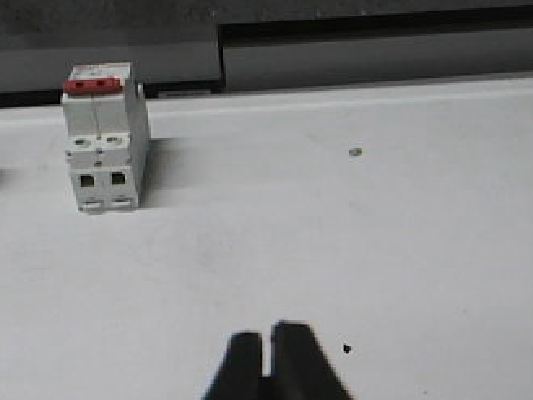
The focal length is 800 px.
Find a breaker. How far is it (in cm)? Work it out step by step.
Location: (103, 101)
Opposite edges: (102, 65), (111, 208)
Span in pixels = sqrt((111 - 102)^2 + (208 - 65)^2) = 143 px
Actual span: about 8.2 cm
Depth = focal length * actual span / span in pixels = 800 * 8.2 / 143 = 45.9 cm
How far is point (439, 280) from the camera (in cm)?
39.4
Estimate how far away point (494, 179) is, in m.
0.465
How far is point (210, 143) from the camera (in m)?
0.519
